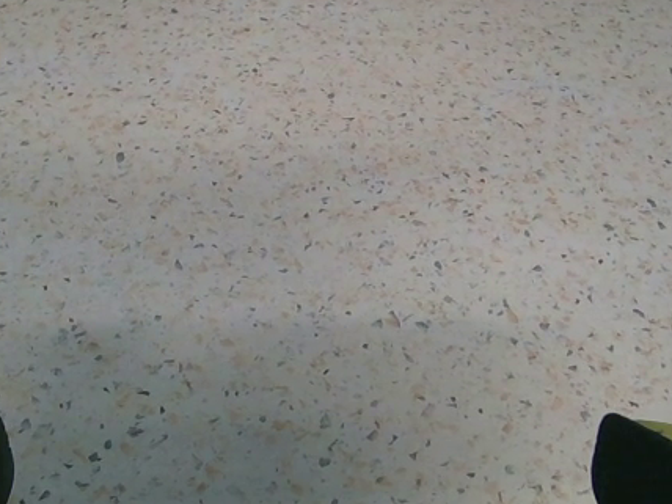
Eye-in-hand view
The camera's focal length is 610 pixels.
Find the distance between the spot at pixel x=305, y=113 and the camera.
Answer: ~0.260 metres
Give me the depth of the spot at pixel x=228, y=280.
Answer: ~0.204 metres
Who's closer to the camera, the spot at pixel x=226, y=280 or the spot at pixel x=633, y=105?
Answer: the spot at pixel x=226, y=280
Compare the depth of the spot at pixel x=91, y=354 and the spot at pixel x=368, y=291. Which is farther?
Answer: the spot at pixel x=368, y=291
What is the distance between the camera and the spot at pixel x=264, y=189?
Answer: ~0.231 metres
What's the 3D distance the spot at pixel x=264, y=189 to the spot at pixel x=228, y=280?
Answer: ~0.044 metres
